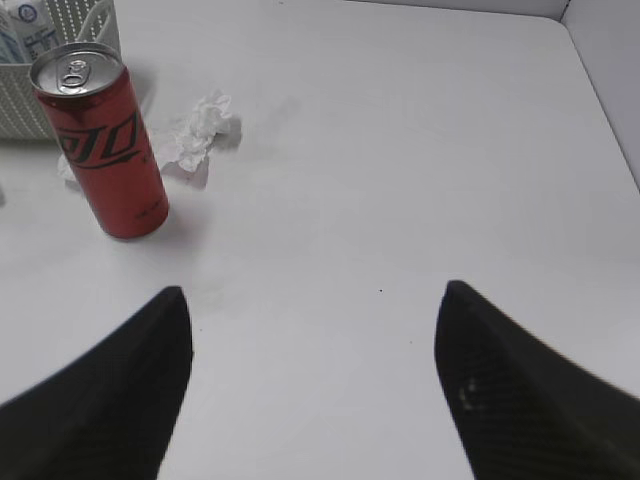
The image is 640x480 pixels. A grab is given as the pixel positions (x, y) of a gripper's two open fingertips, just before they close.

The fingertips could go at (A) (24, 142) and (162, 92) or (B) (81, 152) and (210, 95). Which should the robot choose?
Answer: A

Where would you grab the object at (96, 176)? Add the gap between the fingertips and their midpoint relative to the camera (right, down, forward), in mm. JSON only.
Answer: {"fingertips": [[27, 123], [152, 91]], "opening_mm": 76, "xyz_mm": [-146, -73, 313]}

